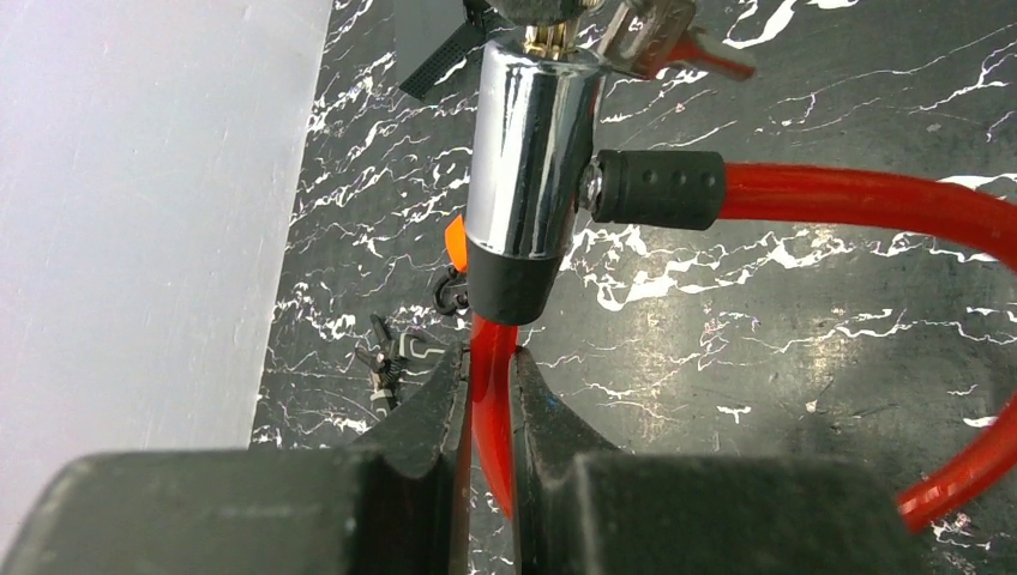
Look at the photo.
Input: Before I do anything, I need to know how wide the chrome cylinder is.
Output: 2.4 centimetres.
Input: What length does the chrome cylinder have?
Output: 4.0 centimetres.
